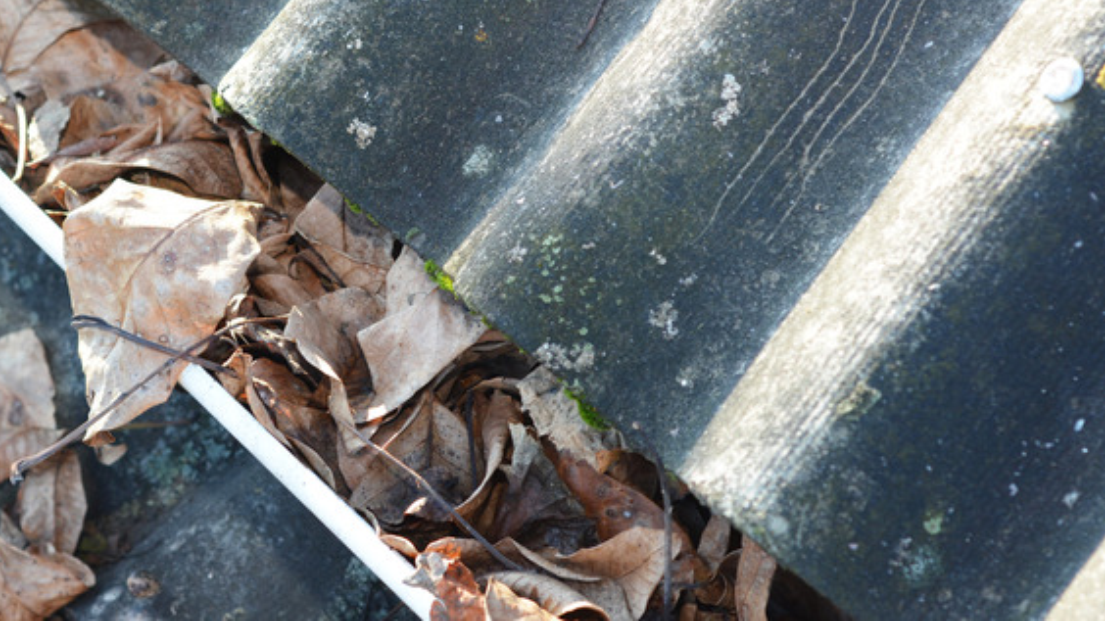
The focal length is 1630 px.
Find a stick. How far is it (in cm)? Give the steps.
Pixel: (435, 498)
Endpoints: (341, 426), (522, 569)
Size in pixels = √((522 - 341)² + (569 - 426)²) = 231 px
Actual size ≈ 11.2 cm
Depth = focal length · actual size / size in pixels = 1630 · 11.2 / 231 = 79.0 cm
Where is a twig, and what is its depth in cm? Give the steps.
Pixel: (95, 418)
Endpoints: (10, 477), (216, 334)
Size in pixels = √((216 - 10)² + (477 - 334)²) = 251 px
Actual size ≈ 13.3 cm
Depth = focal length · actual size / size in pixels = 1630 · 13.3 / 251 = 86.4 cm
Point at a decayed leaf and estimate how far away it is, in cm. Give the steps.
Pixel: (151, 285)
Endpoints: (87, 439), (187, 198)
Size in pixels = √((187 - 87)² + (439 - 198)²) = 261 px
Actual size ≈ 13.1 cm
Depth = focal length · actual size / size in pixels = 1630 · 13.1 / 261 = 81.8 cm
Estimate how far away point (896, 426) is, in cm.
66.6
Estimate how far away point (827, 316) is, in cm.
68.8
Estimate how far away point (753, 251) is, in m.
0.711
